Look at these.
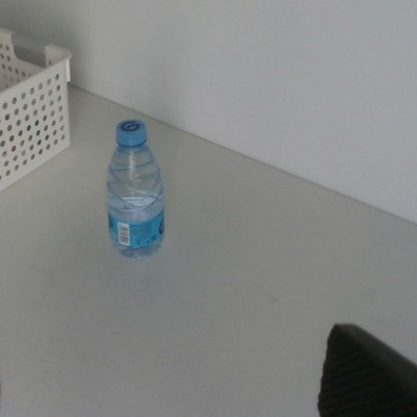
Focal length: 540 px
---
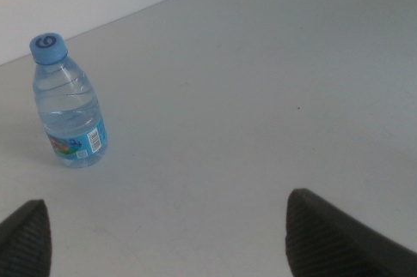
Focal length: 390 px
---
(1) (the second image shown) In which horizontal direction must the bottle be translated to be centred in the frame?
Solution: right
